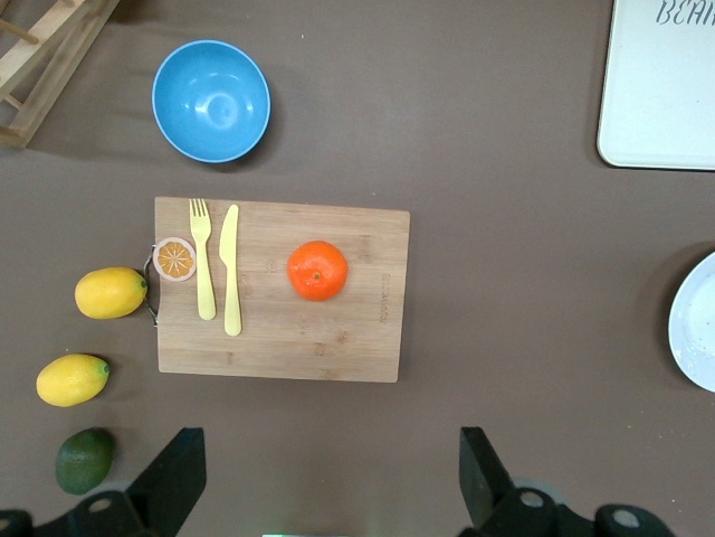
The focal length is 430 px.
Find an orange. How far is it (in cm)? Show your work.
Location: (316, 265)
Opposite edges: (301, 246), (334, 295)
Apparent size = √((334 − 301)² + (295 − 246)²) = 59 px
Real size ≈ 7.1 cm
Distance = focal length × real size ÷ apparent size = 430 × 7.1 ÷ 59 = 51.7 cm
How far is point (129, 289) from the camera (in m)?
0.540
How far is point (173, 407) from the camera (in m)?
0.613
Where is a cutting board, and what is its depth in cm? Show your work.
Location: (341, 338)
Opposite edges: (160, 284), (403, 296)
Apparent size = √((403 − 160)² + (296 − 284)²) = 243 px
Real size ≈ 32.3 cm
Distance = focal length × real size ÷ apparent size = 430 × 32.3 ÷ 243 = 57.2 cm
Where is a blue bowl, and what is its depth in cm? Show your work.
Location: (209, 92)
Opposite edges: (211, 40), (211, 162)
Apparent size = 162 − 40 = 122 px
Real size ≈ 13.8 cm
Distance = focal length × real size ÷ apparent size = 430 × 13.8 ÷ 122 = 48.6 cm
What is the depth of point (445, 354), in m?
0.615
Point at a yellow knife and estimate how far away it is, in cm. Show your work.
Location: (227, 246)
Opposite edges: (228, 209), (231, 335)
Apparent size = √((231 − 228)² + (335 − 209)²) = 126 px
Real size ≈ 16.6 cm
Distance = focal length × real size ÷ apparent size = 430 × 16.6 ÷ 126 = 56.7 cm
